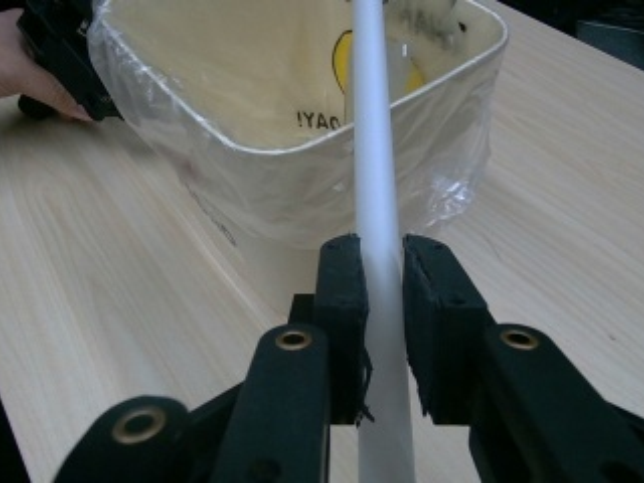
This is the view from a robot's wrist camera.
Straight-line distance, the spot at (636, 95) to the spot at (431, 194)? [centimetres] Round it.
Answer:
Roughly 33 cm.
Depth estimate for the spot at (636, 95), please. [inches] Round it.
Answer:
I'd estimate 16 in.
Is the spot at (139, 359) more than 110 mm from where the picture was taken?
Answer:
Yes.
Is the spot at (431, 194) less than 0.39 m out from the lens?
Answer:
Yes.
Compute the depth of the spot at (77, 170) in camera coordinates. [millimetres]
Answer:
Approximately 353 mm.
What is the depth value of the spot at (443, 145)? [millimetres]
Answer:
It's about 215 mm away.
